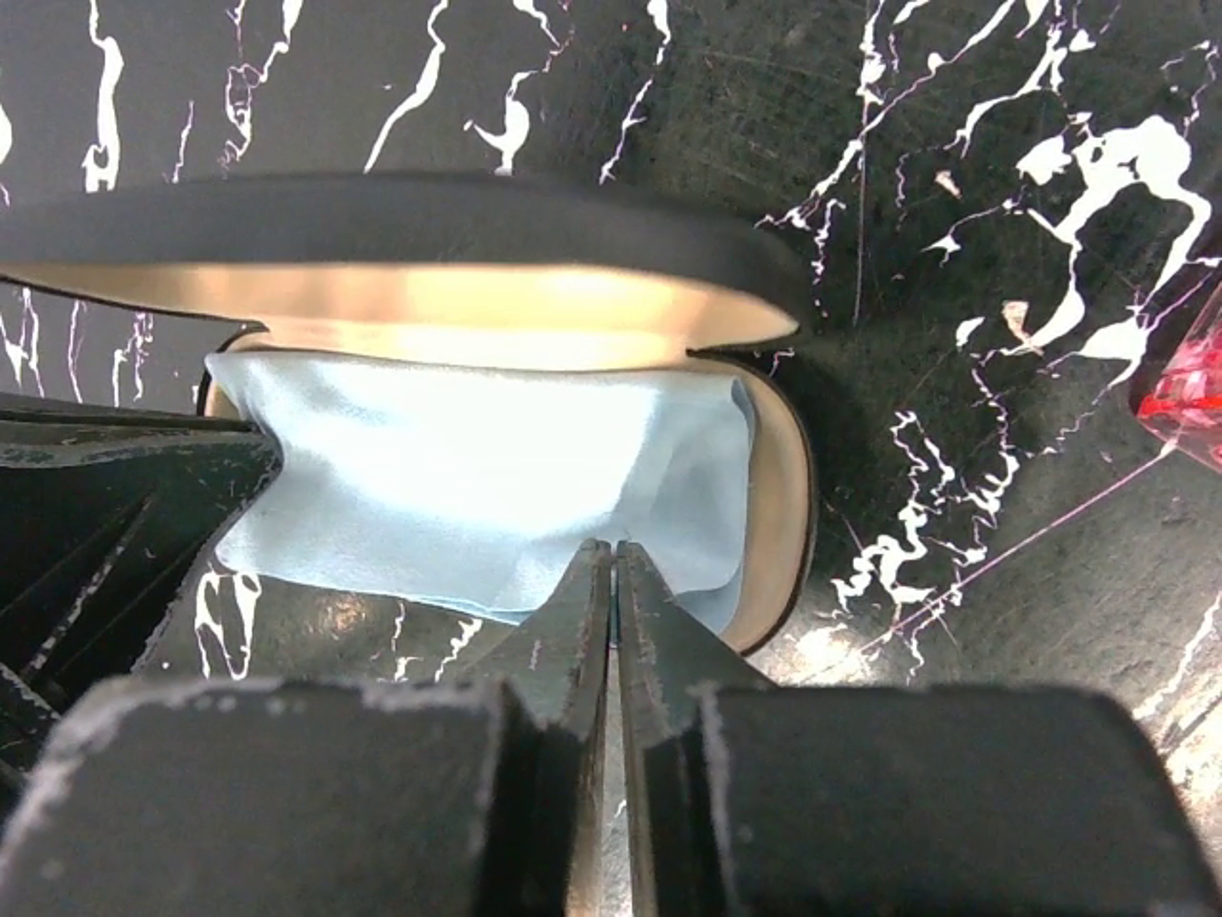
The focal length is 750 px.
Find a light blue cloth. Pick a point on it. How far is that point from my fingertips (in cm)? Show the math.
Where the fingertips would meet: pixel (609, 564), depth ≈ 14.9 cm
Light blue cloth: pixel (440, 486), depth ≈ 17.9 cm
Ahead = object depth − fingertip depth = 17.9 − 14.9 = 3.0 cm
Right of the fingertips ≈ -4.1 cm
Down from the fingertips ≈ -1.5 cm
Distance = √(ahead² + right² + down²) = √(3.0² + (-4.1)² + (-1.5)²) = 5.3 cm
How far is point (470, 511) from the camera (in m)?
0.178
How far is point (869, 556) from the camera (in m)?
0.154
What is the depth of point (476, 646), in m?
0.198
